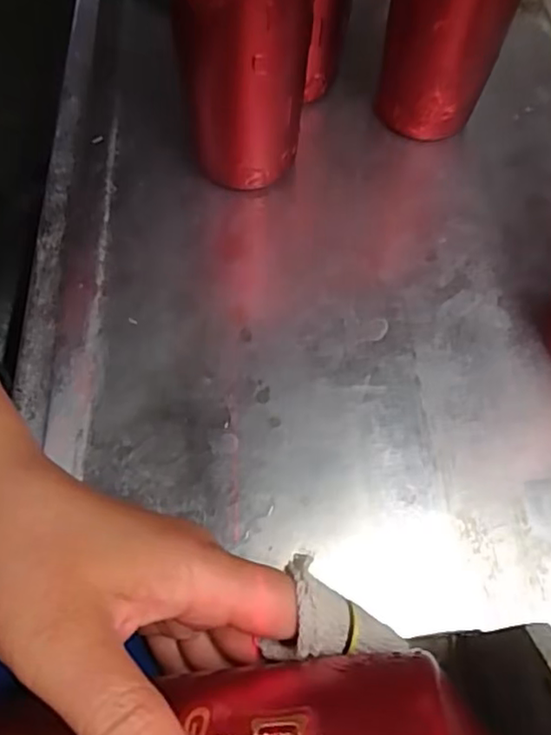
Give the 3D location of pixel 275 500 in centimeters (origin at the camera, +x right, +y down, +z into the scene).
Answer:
(0.0, 7.0, 33.2)

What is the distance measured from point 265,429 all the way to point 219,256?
124mm

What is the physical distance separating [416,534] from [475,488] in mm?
45

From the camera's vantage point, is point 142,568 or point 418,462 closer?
point 142,568

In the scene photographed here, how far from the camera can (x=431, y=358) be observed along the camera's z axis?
373 millimetres

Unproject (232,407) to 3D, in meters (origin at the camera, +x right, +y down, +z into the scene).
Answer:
(-0.024, 0.021, 0.350)

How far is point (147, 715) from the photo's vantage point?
0.551 ft

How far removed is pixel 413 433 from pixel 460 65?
24.2 centimetres

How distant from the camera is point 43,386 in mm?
348

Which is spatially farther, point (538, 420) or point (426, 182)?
point (426, 182)

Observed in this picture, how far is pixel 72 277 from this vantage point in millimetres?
381

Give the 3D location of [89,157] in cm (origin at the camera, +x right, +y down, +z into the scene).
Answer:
(-13.2, -15.1, 42.3)

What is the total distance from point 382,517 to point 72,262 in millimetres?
245

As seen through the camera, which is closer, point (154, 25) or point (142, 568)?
point (142, 568)

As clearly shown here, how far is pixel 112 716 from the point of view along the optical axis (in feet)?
0.54

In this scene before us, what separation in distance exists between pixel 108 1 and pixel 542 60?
405mm

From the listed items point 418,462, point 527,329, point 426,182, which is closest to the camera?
point 418,462

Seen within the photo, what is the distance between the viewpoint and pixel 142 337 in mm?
371

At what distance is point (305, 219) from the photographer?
41.8 centimetres

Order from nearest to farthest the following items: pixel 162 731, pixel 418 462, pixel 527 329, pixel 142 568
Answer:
pixel 162 731 → pixel 142 568 → pixel 418 462 → pixel 527 329

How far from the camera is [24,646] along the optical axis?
174 mm

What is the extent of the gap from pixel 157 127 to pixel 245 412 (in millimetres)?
238

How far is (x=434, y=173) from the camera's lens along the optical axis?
1.451 ft
